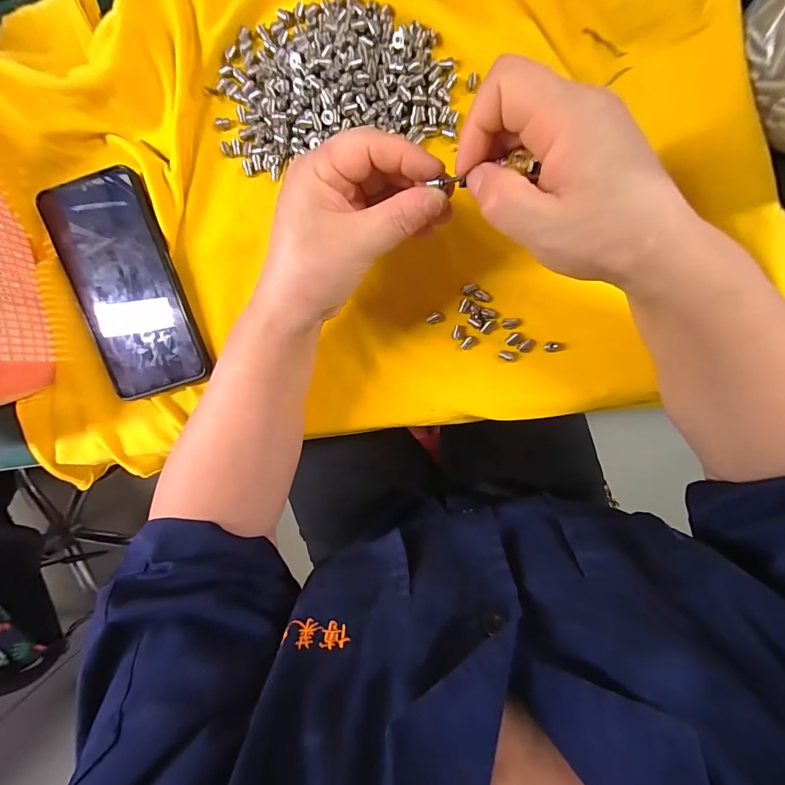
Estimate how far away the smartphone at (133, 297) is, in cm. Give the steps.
Opposite edges: (82, 176), (165, 391)
Physical size across the line of sight: about 17.7 cm
Size in the image = sqrt((165 - 82)^2 + (391 - 176)^2) = 230 px
Focal length: about 360 px
Distance = focal length * physical size / size in the image = 360 * 17.7 / 230 = 27.7 cm
